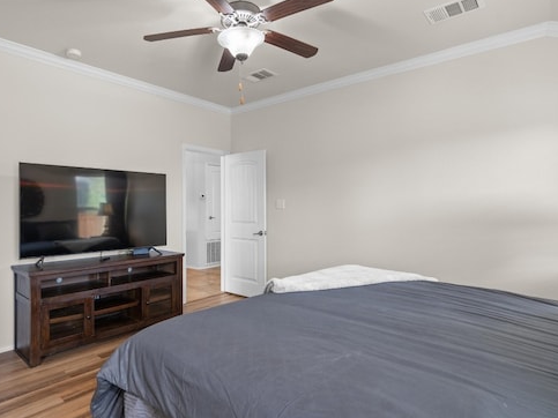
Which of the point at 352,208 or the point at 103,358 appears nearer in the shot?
the point at 103,358

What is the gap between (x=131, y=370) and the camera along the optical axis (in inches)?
55.2

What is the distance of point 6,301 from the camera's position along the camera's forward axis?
2.85 metres

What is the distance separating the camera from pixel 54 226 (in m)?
2.95

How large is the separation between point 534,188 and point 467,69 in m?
1.18

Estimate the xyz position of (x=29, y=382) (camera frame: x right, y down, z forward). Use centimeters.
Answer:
(-179, 124, 235)

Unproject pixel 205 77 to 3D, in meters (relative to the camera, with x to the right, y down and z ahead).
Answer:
(-0.82, -1.44, 3.79)

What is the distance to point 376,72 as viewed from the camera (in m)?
3.78

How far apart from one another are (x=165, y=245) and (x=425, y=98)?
10.3 ft

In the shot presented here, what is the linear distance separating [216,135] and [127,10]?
8.04ft

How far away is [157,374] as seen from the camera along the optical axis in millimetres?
1285

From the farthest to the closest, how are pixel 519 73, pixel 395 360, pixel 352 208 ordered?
pixel 352 208
pixel 519 73
pixel 395 360

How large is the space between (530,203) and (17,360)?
14.4 feet

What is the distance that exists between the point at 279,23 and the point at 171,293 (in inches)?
109

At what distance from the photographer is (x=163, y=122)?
13.6ft

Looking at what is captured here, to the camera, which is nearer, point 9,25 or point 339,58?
point 9,25

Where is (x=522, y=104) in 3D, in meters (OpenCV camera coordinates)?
(1.99, -0.86, 3.08)

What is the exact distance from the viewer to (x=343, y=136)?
407 cm

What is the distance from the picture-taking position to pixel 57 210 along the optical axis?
9.72 ft

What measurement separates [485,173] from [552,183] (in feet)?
1.48

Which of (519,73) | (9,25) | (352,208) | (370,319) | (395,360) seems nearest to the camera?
(395,360)

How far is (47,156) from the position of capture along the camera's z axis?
312 centimetres

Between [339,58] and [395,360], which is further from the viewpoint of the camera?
[339,58]
